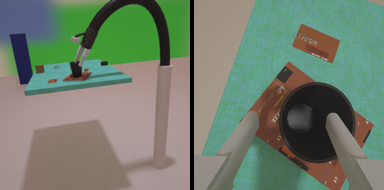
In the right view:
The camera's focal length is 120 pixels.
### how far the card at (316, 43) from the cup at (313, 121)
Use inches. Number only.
5.9

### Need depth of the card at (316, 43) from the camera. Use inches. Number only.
9.3

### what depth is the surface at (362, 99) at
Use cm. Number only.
22.6

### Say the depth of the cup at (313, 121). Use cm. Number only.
19.8

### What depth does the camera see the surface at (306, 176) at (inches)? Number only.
7.7

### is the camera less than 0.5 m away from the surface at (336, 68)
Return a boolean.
True

